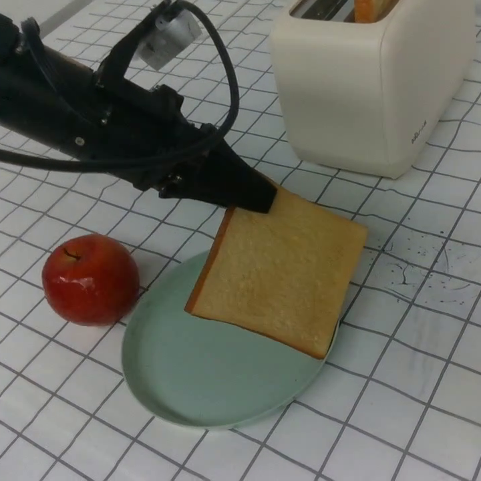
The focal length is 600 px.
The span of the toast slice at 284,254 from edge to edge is 11.0 cm.
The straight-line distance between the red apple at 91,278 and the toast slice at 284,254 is 17.7 cm.
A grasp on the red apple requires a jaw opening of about 8.0 cm.
